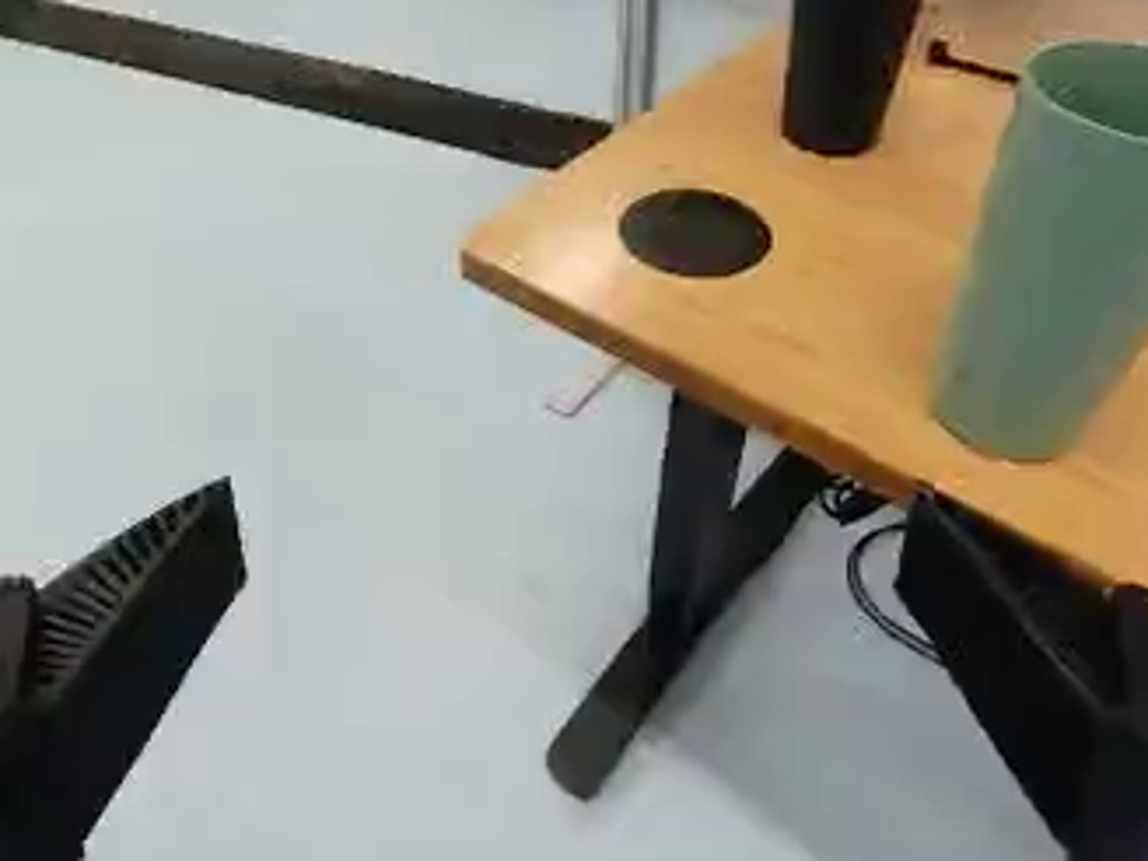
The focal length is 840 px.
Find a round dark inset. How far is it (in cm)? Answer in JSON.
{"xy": [687, 229], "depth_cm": 51.6}
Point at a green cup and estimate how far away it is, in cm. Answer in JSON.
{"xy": [1139, 148], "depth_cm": 27.0}
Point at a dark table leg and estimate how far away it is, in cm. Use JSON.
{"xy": [701, 586], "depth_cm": 98.7}
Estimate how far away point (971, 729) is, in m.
0.953
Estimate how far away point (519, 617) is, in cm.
105.6
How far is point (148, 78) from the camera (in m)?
2.242
